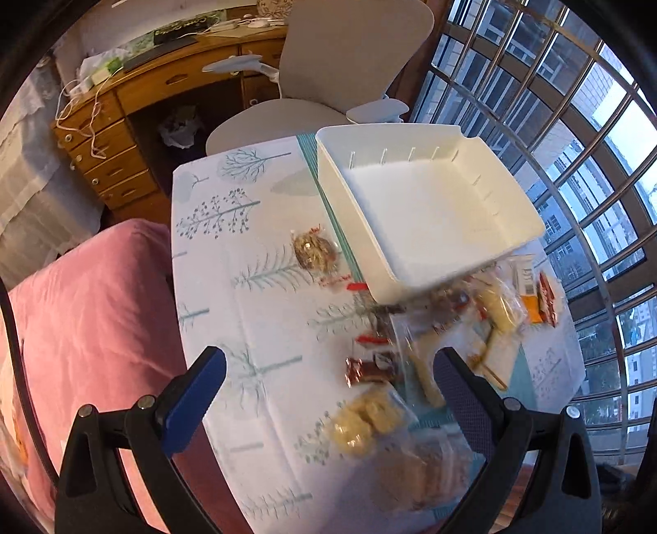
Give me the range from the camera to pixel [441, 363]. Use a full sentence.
From the viewpoint of this photo, pixel [441, 363] is 0.100 m away.

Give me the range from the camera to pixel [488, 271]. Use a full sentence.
From the viewpoint of this photo, pixel [488, 271] is 0.297 m away.

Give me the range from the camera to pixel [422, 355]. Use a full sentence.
From the viewpoint of this photo, pixel [422, 355] is 0.248 m away.

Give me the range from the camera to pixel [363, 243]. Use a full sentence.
From the viewpoint of this photo, pixel [363, 243] is 0.266 m away.

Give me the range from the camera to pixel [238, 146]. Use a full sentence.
From the viewpoint of this photo, pixel [238, 146] is 0.642 m away.

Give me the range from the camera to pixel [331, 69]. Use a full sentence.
From the viewpoint of this photo, pixel [331, 69] is 0.585 m away.

